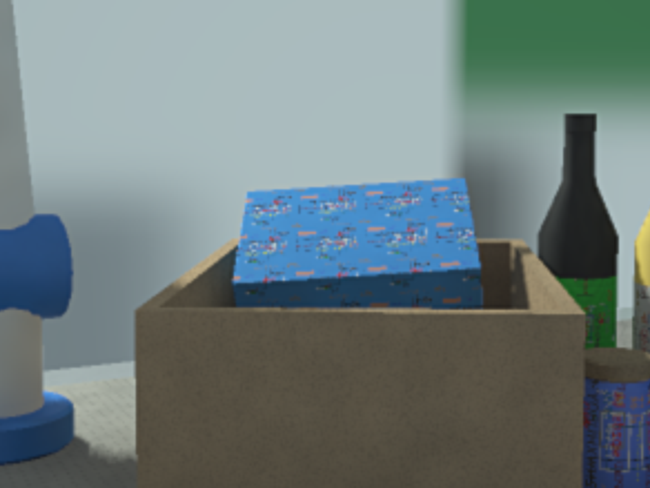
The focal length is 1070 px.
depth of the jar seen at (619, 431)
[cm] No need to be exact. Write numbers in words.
Eighty centimetres.
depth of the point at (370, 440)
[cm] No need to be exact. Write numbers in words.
Seventy-three centimetres.
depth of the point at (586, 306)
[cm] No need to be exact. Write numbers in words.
Ninety-seven centimetres.
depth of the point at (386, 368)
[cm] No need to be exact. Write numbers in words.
Seventy-two centimetres.
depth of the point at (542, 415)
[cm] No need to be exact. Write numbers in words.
Seventy-two centimetres.
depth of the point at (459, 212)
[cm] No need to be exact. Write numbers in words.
One hundred one centimetres.
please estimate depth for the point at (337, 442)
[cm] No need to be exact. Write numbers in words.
Seventy-three centimetres.
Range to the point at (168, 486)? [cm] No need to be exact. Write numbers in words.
Seventy-four centimetres.
